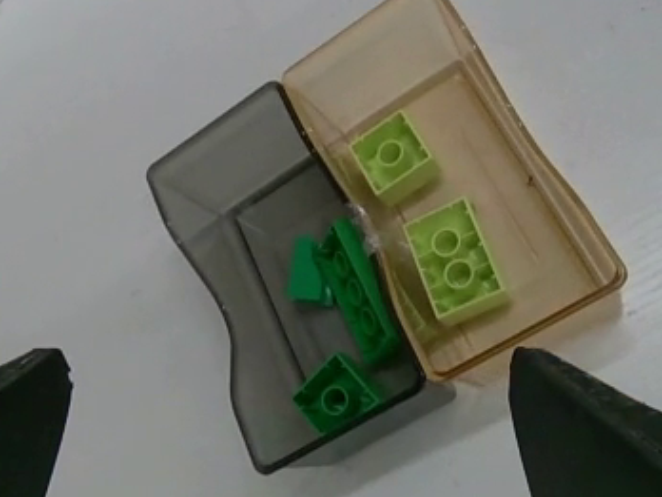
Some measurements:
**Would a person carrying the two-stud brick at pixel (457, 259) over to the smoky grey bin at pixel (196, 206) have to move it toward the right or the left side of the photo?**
left

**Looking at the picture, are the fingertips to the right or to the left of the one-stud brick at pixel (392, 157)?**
left

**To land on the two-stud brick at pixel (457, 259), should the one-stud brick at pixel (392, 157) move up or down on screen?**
down

